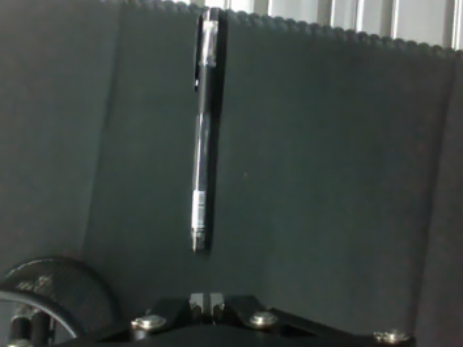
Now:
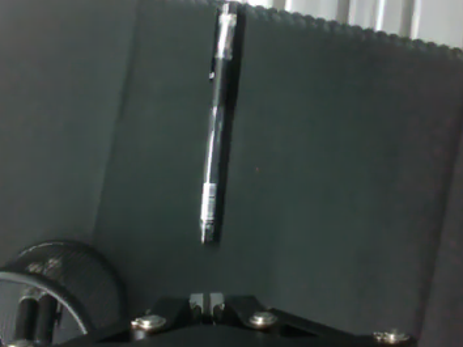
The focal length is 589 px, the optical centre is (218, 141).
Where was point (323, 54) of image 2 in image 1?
[306, 57]
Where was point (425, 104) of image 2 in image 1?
[409, 102]
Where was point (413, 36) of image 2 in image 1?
[394, 35]
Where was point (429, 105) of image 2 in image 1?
[412, 103]
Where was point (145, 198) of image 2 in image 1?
[135, 208]
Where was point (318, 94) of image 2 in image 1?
[303, 97]
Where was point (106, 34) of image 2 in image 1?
[89, 46]
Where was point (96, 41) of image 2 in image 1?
[78, 53]
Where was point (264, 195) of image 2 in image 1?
[254, 200]
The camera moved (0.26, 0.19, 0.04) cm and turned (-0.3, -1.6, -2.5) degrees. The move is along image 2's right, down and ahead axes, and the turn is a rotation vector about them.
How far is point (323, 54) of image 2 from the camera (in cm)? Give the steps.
In image 1: (306, 57)
Lens distortion: small
Without the rotation = (306, 57) rotated by (0.3, 1.6, 2.5) degrees = (327, 58)
Disparity in x = 327 - 323 = 4 px, too small to triangulate
Estimated depth ≈ 36.7 cm
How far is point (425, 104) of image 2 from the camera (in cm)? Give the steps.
In image 1: (409, 102)
Lens distortion: small
Without the rotation = (409, 102) rotated by (0.3, 1.6, 2.5) degrees = (429, 107)
Disparity in x = 429 - 425 = 4 px, too small to triangulate
Estimated depth ≈ 36.5 cm
